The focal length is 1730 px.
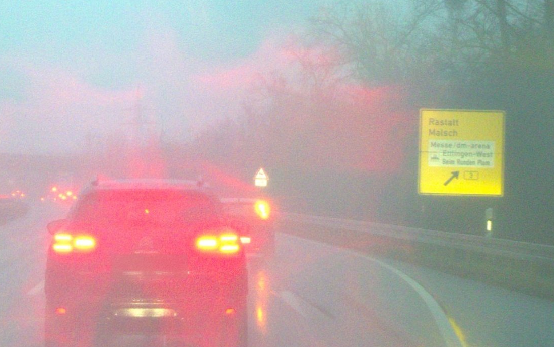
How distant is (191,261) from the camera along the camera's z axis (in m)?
14.1

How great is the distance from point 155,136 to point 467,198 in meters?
31.8

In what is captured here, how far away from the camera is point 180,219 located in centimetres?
1407

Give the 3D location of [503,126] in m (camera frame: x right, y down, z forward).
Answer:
(5.93, -1.22, 45.36)

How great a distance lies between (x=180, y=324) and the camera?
45.9 ft

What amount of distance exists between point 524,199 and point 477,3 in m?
5.21

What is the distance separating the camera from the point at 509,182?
1785 inches

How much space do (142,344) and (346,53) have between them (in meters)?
31.9

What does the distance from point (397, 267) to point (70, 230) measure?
31.5 meters

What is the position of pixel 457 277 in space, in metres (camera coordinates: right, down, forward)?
(4.72, 2.69, 45.32)

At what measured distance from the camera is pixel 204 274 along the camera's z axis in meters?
14.1

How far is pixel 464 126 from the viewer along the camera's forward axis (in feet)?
149

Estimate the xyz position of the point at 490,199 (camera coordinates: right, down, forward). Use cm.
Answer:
(557, 67, 4532)

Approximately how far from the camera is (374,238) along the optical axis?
45319 mm

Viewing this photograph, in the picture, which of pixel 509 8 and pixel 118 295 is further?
pixel 509 8

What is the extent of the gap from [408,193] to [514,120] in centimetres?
336

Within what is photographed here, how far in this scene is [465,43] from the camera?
1782 inches

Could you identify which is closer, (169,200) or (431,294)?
(169,200)

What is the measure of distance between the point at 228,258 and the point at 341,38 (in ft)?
103

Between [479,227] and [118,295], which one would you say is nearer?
[118,295]

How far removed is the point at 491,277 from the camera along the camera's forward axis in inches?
1780
